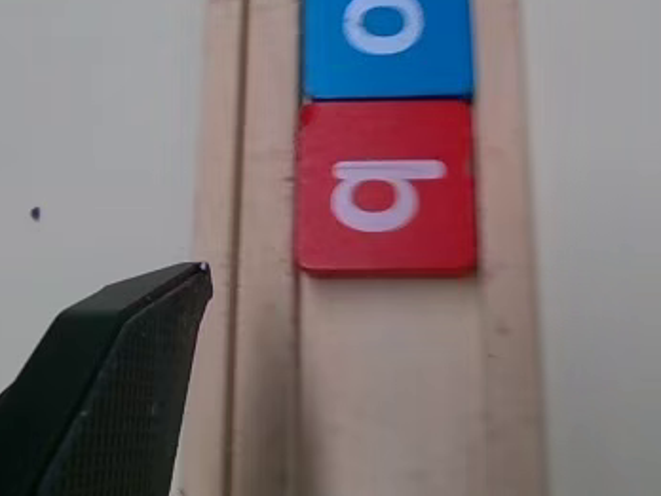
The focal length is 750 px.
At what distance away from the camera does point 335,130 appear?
151 mm

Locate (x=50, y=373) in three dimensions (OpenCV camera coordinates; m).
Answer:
(-0.025, 0.011, 0.071)

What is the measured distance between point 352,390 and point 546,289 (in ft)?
0.15

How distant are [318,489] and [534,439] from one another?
44 millimetres

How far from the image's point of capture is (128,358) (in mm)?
76

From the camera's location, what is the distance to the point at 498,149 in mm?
163

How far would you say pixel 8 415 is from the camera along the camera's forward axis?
0.218ft

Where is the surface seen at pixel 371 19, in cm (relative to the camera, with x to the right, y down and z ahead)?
(0.9, -4.8, 15.5)

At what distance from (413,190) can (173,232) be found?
0.178ft

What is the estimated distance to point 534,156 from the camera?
16.3cm

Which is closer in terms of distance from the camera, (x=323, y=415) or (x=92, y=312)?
(x=92, y=312)

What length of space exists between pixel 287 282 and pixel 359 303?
16 mm

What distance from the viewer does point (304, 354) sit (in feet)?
0.51

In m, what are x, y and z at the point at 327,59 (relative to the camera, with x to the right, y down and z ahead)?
(0.000, -0.039, 0.154)

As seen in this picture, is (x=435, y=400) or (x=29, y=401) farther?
(x=435, y=400)

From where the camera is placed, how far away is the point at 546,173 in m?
0.16

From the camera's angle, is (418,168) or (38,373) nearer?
(38,373)

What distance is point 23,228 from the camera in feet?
0.56

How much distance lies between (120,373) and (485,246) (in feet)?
0.32

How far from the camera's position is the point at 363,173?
14.9 centimetres
